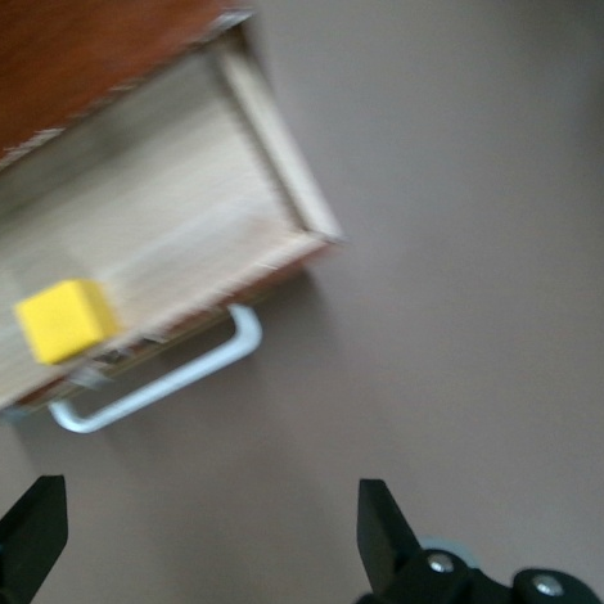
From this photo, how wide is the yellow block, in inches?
Just about 2.4 in.

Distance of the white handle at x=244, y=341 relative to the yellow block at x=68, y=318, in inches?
Close to 5.0 in.

